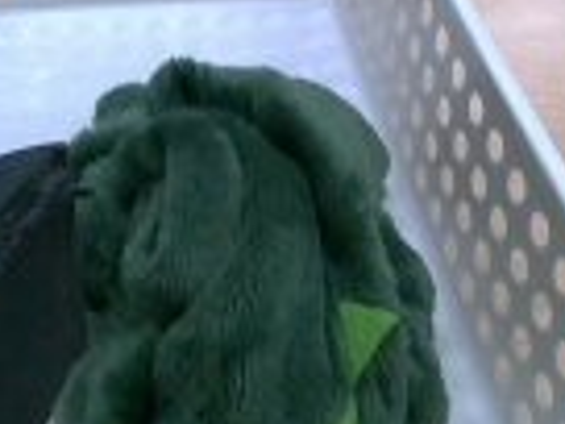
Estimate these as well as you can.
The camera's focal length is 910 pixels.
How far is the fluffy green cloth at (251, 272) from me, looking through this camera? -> 16.4 cm
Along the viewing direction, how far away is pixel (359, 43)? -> 33.3 cm
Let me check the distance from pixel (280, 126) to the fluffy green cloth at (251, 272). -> 5.4 cm
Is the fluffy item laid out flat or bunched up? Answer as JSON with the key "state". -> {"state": "bunched up"}
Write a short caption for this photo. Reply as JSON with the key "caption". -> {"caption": "A bunched-up, fluffy dark green item with bright green triangular pieces in a basket with round holes in its side"}
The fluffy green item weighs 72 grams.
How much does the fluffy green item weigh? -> The fluffy green item weighs 72 grams.
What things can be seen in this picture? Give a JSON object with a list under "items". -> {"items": ["fluffy dark green fabric item with bright green triangular pieces", "light-coloured basket with round holes", "black object at the left edge"]}
